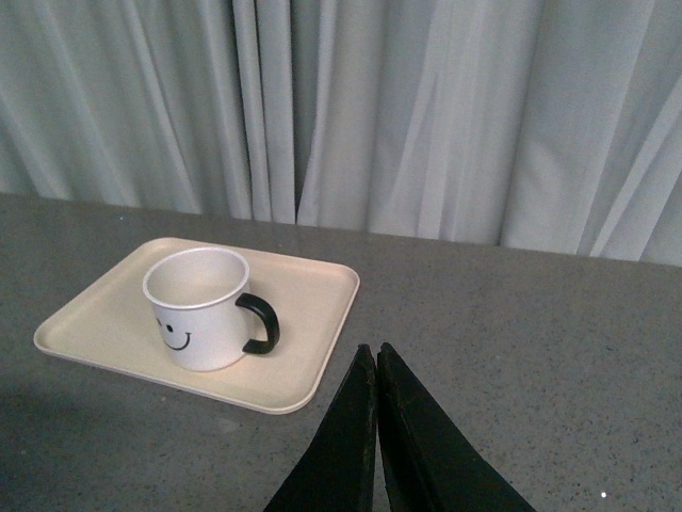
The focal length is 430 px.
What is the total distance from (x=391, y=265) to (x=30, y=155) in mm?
625

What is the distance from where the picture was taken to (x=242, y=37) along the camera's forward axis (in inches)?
20.06

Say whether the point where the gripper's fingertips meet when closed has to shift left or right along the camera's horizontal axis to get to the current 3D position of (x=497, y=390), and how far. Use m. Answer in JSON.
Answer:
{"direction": "right", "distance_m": 0.133}

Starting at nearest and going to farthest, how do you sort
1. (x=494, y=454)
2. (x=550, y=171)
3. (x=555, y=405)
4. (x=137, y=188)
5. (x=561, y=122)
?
1. (x=494, y=454)
2. (x=555, y=405)
3. (x=561, y=122)
4. (x=550, y=171)
5. (x=137, y=188)

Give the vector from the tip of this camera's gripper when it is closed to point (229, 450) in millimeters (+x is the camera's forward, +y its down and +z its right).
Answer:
(235, 128, -97)

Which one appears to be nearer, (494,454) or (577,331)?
(494,454)

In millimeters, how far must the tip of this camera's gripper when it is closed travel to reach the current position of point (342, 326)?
362

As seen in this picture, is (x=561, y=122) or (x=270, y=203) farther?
(x=270, y=203)

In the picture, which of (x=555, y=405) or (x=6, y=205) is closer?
(x=555, y=405)

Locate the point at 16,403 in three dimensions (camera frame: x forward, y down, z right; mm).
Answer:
(373, 127, -288)

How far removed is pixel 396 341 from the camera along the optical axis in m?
0.439

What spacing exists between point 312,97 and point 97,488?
1.524ft

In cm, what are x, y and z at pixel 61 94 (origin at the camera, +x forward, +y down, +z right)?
(63.2, -25.1, -42.1)

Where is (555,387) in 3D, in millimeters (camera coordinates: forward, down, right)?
(386, 116, 196)

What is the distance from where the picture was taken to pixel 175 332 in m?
0.366

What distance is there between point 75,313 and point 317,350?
28.4 centimetres

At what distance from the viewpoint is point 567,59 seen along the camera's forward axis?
0.434 m

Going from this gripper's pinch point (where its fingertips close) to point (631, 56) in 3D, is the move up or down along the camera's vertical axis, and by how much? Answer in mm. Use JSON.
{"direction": "up", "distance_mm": 221}

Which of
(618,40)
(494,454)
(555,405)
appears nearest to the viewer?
(494,454)

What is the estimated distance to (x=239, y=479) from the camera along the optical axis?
31.5 centimetres

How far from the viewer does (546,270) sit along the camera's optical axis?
0.546m

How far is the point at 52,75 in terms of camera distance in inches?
24.32

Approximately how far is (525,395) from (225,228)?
471 mm

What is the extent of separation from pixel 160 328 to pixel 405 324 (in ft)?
0.807

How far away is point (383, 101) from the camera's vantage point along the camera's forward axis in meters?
0.514

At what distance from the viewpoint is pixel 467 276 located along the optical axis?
1.766ft

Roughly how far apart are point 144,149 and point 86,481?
500 millimetres
